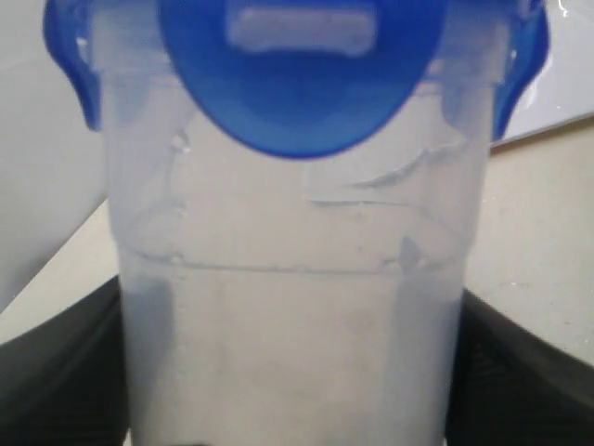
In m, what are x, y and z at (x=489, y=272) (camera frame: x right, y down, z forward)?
(0.094, 0.034, 0.222)

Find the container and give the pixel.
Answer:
[297, 280]

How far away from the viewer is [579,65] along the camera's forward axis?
31.9 cm

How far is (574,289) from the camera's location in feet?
0.646

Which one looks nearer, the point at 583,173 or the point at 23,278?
the point at 583,173

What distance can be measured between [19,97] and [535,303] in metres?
0.476

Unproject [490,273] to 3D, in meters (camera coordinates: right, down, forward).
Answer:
(0.094, 0.034, 0.221)

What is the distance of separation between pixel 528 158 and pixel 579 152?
0.083 feet

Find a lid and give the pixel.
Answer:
[297,84]

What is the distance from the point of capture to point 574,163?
0.821 feet

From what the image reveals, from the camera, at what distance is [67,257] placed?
1.495 feet

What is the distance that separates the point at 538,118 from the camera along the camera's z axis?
0.294m

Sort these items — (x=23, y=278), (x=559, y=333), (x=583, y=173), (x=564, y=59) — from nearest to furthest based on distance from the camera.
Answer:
(x=559, y=333) → (x=583, y=173) → (x=564, y=59) → (x=23, y=278)

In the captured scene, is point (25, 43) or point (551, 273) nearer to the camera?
point (551, 273)

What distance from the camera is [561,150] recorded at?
0.261 meters

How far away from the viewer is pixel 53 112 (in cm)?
48.3

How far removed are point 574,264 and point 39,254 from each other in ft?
1.493

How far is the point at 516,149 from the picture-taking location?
280mm

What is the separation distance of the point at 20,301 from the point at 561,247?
0.439 m
